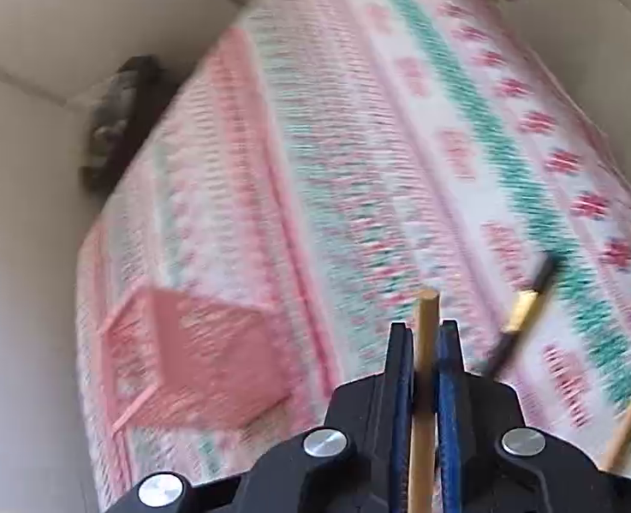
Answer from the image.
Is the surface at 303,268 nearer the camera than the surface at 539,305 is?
no
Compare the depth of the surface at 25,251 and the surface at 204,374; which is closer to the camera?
surface at 204,374
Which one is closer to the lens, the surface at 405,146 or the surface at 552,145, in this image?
surface at 552,145
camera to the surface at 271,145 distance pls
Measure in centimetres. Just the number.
41.1
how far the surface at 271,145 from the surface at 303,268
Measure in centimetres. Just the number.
11.5
